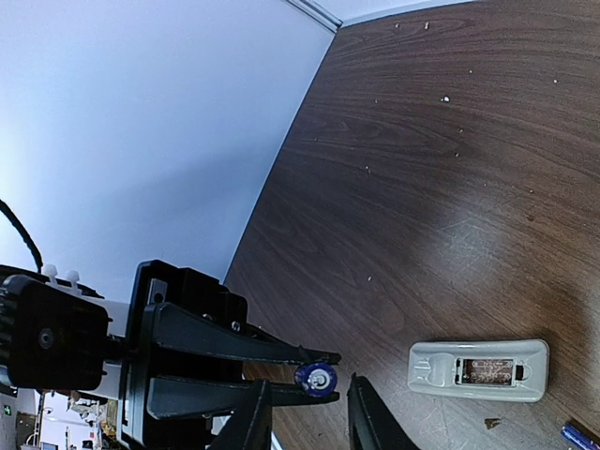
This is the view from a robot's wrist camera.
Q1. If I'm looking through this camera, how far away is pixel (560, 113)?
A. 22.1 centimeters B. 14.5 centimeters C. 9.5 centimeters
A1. A

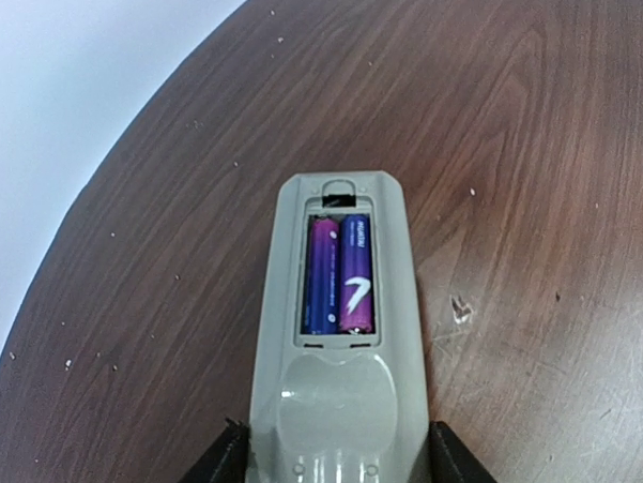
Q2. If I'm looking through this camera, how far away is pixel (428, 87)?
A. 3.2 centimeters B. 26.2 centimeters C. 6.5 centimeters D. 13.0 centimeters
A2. B

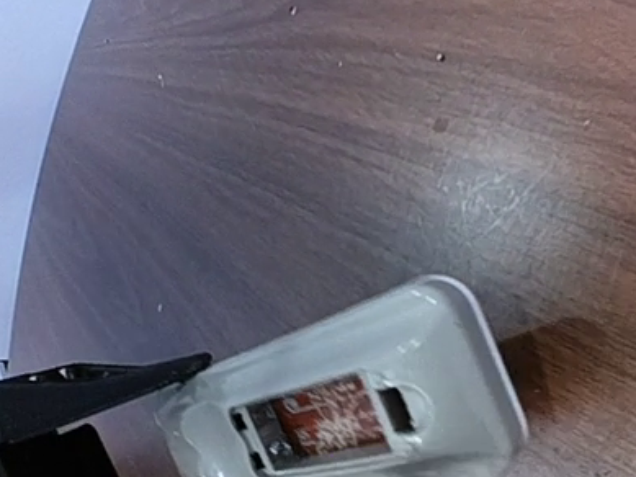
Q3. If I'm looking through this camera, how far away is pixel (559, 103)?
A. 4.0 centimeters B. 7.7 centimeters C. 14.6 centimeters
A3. C

